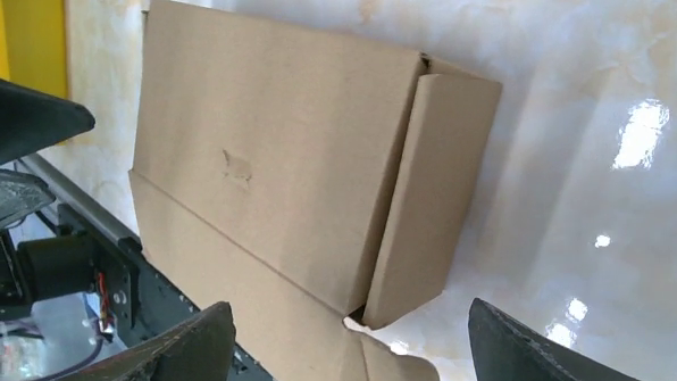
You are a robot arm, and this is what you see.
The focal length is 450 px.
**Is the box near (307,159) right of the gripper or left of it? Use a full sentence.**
Horizontally, the box near (307,159) is offset from the gripper to the left.

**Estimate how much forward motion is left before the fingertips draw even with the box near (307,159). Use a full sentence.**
For the fingertips to be even with the box near (307,159), the arm must advance 50 millimetres.

